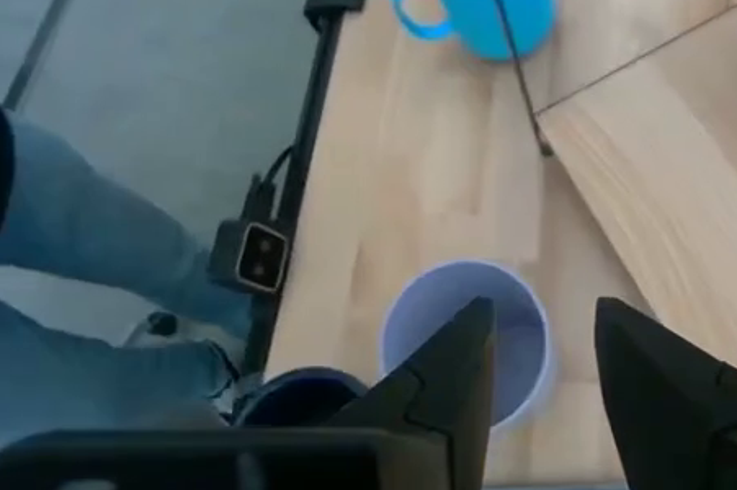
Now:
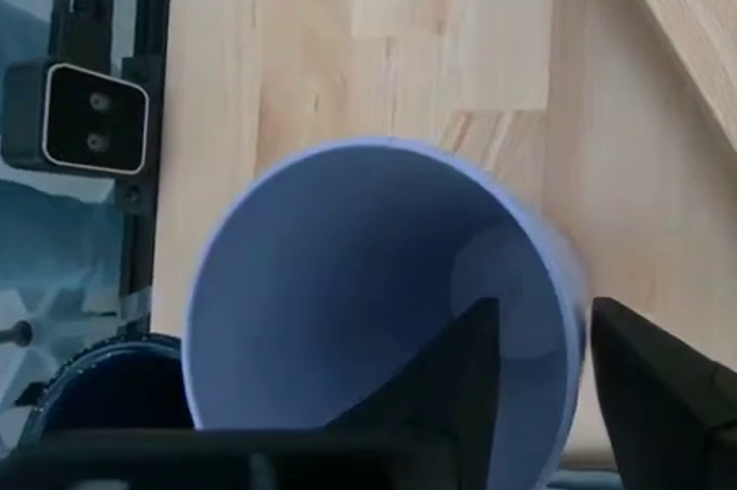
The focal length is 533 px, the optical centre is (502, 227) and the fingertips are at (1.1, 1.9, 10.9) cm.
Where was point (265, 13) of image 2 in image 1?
[367, 196]
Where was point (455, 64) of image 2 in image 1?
[482, 232]
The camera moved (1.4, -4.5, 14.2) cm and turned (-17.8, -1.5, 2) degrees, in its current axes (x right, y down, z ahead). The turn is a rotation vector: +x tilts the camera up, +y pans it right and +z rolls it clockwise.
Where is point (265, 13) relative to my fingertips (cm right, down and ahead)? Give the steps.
Same point in image 1: (367, 196)
Lens distortion: small
Corrected for the turn = (367, 196) rotated by (17.8, 1.5, -2) degrees = (369, 27)
Shift in x = 369 - 265 = 104 px
Pixels from centre = 369 - 502 = -133 px
Depth = (focal length * move right - pixels from centre * move ahead) / shift = (533 * 1.4 - (-133) * 14.2) / 104 = (746.2 - (-1888.6)) / 104 = 2634.8 / 104 = 25.3 cm
Right of the camera = (x - centre x) * depth / focal length = (265 - 502) * 25.3 / 533 = -11.2 cm
Down from the camera = (y - centre y) * depth / focal length = (13 - 227) * 25.3 / 533 = -10.2 cm
Offset = (right, down, depth) - fingertips = (-11.2, -10.2, 25.3) - (1.1, 1.9, 10.9) = (-12.3, -12.1, 14.4) cm
Between the fingers? no
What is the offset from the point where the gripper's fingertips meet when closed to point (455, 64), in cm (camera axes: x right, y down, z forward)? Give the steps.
Same point in image 1: (482, 232)
Lens distortion: small
Corrected for the turn = (482, 232) rotated by (17.8, 1.5, -2) degrees = (493, 62)
Shift in x = 493 - 455 = 38 px
Pixels from centre = 493 - 502 = -9 px
Depth = (focal length * move right - pixels from centre * move ahead) / shift = (533 * 1.4 - (-9) * 14.2) / 38 = (746.2 - (-127.8)) / 38 = 874 / 38 = 23.0 cm
Right of the camera = (x - centre x) * depth / focal length = (455 - 502) * 23.0 / 533 = -2.0 cm
Down from the camera = (y - centre y) * depth / focal length = (64 - 227) * 23.0 / 533 = -7.0 cm
Offset = (right, down, depth) - fingertips = (-2.0, -7.0, 23.0) - (1.1, 1.9, 10.9) = (-3.1, -8.9, 12.1) cm
Between the fingers? no
